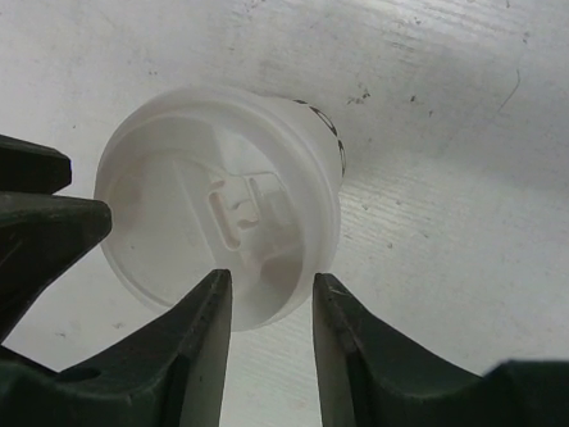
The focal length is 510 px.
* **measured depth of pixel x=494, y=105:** 24.5 centimetres
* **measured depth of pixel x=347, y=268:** 29.2 centimetres
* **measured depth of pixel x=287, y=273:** 16.2 centimetres
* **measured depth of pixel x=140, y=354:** 8.4 centimetres
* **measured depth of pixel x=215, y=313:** 11.0 centimetres
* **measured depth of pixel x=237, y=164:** 15.4 centimetres
